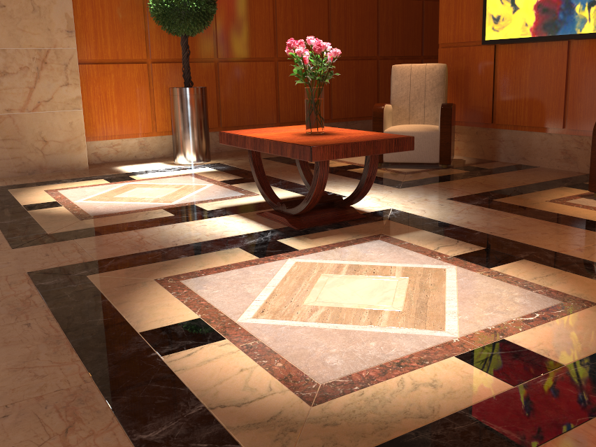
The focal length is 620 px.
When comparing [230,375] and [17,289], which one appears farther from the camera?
[17,289]

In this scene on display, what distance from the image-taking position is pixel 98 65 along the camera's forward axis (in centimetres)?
648

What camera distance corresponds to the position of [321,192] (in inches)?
141

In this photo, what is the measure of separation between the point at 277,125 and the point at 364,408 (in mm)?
6276

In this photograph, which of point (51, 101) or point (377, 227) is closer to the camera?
point (377, 227)

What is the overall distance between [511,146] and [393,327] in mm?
4214

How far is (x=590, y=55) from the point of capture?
508 cm

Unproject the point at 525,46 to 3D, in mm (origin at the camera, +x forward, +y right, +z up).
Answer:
(5602, 2081, 1619)

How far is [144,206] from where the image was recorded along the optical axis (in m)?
4.46

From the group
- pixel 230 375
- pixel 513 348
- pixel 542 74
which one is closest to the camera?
pixel 230 375

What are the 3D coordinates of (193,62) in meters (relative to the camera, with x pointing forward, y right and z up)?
(7.03, -1.20, 1.84)

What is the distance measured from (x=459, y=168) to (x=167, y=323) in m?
4.04

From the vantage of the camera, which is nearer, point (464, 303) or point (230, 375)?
point (230, 375)

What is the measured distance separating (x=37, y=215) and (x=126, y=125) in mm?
2701

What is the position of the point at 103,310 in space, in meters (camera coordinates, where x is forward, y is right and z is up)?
(2.51, -0.78, -0.35)

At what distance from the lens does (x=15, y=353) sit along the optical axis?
215cm

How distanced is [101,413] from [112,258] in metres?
1.56

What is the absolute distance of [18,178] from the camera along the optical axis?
19.3 ft

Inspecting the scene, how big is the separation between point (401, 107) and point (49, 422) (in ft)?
16.5

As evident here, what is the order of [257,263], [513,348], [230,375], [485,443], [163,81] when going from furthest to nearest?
[163,81] → [257,263] → [513,348] → [230,375] → [485,443]

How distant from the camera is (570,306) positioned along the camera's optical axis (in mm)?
2418

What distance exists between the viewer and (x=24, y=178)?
229 inches

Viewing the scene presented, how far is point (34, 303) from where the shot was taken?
103 inches
